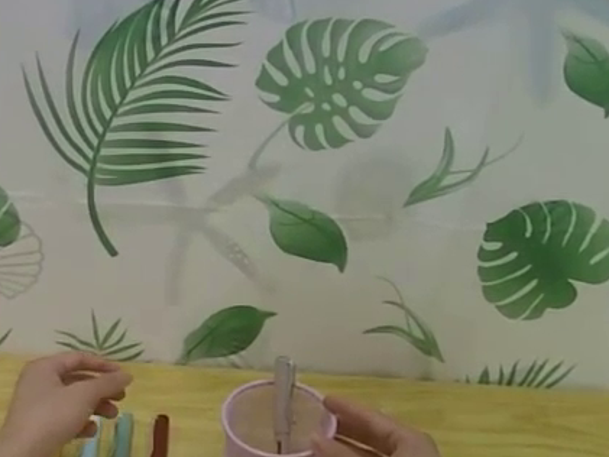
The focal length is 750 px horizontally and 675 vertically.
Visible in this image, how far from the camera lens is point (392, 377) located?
814mm

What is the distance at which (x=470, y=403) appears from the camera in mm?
786

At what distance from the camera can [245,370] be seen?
2.609ft

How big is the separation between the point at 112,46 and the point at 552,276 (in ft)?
1.587

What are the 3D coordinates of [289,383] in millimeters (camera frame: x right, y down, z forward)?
(-13, 139, 635)

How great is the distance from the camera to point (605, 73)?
0.651 m

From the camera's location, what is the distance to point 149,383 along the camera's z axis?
2.499ft

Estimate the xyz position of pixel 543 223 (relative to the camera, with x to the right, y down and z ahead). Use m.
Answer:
(0.224, -0.007, 0.724)

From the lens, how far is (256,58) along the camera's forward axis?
0.627 m

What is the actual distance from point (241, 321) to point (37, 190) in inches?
9.76

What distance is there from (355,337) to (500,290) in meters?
0.153

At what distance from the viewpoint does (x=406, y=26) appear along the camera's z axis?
62.2 centimetres

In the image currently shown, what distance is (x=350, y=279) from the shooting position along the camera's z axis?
0.748 m

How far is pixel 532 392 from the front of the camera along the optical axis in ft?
2.673

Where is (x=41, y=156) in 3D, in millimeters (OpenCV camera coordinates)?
(-241, -73, 670)
